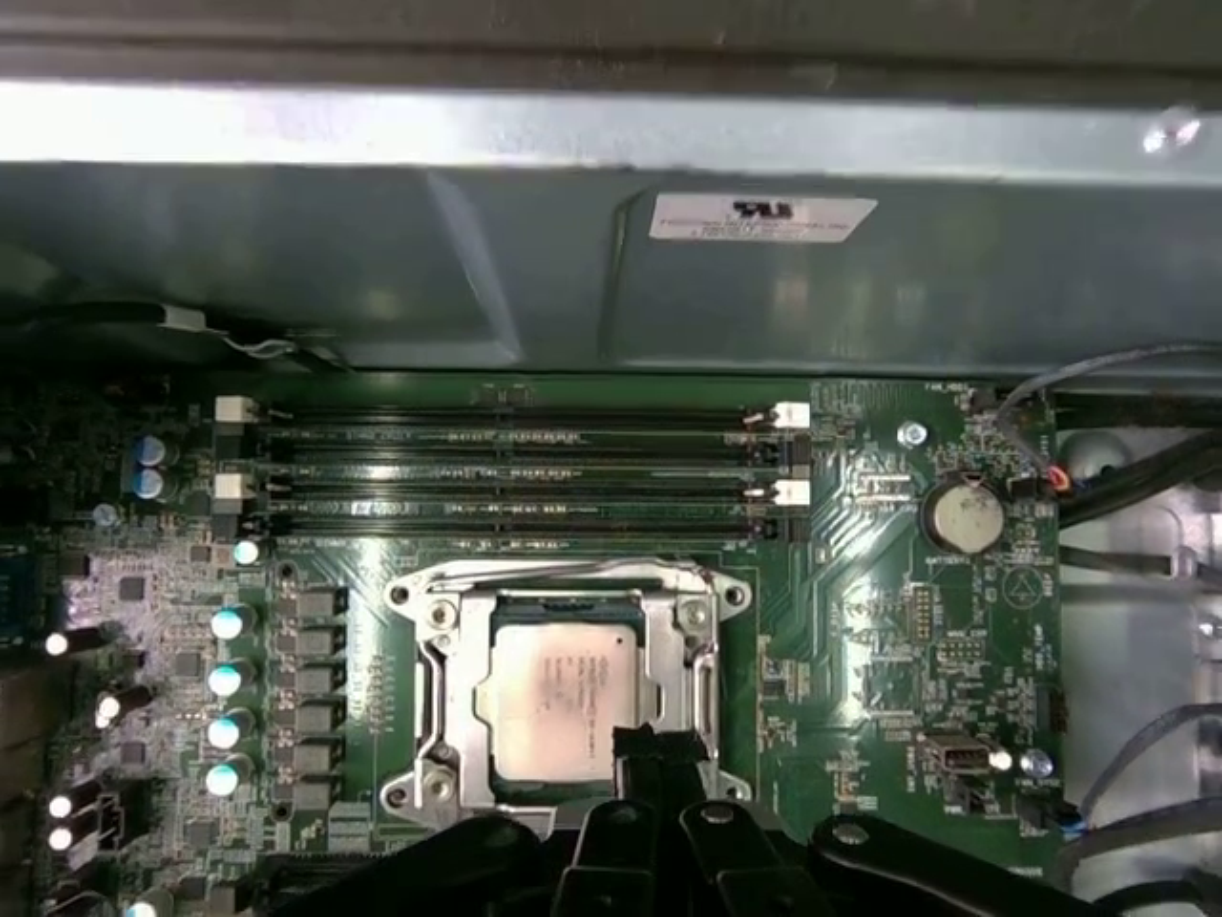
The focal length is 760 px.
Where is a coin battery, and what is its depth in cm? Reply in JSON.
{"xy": [965, 512], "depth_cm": 21.3}
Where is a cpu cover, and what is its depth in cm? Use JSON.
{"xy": [697, 669], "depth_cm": 20.7}
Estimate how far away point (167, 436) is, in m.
0.211
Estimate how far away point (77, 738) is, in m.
0.206
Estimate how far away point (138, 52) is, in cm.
6.6
